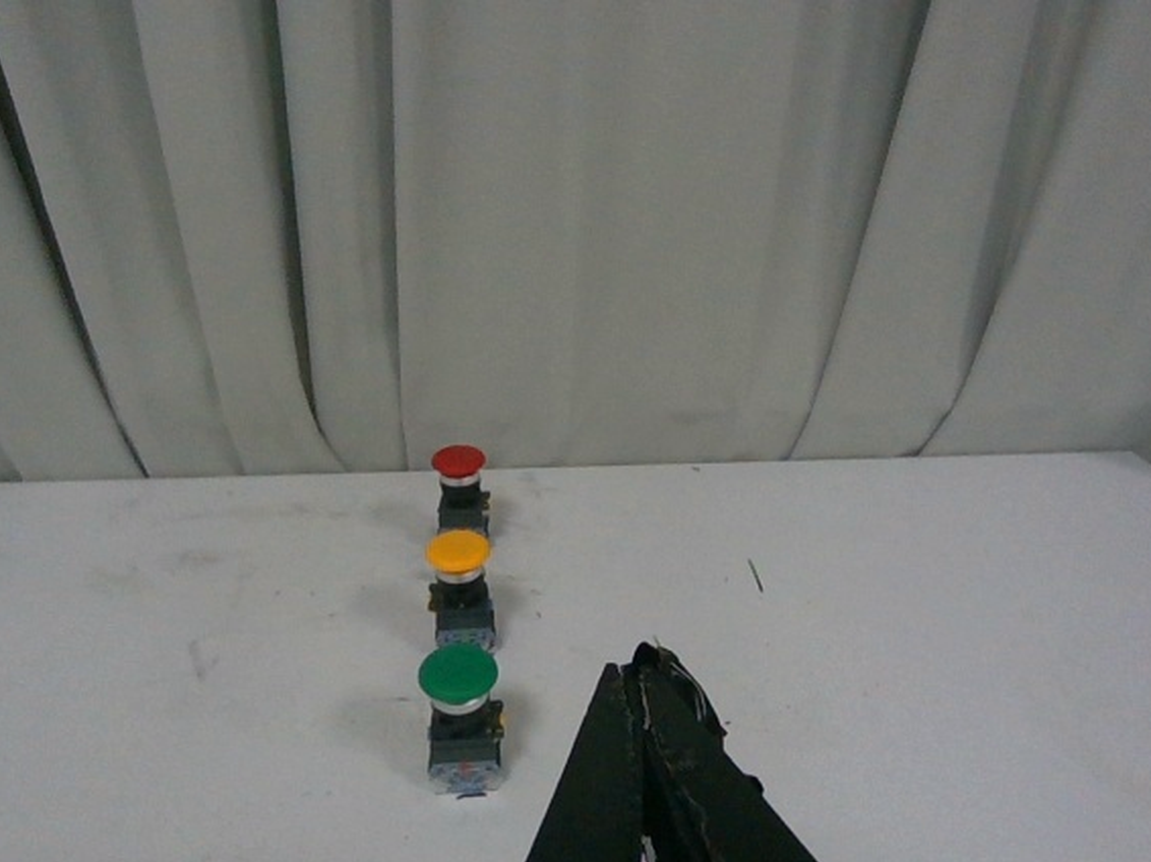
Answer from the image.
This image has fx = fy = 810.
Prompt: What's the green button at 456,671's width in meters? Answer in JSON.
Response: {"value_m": 0.036}

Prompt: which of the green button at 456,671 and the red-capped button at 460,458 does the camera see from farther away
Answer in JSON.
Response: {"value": "red-capped button"}

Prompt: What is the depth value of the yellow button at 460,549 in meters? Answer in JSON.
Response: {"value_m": 0.478}

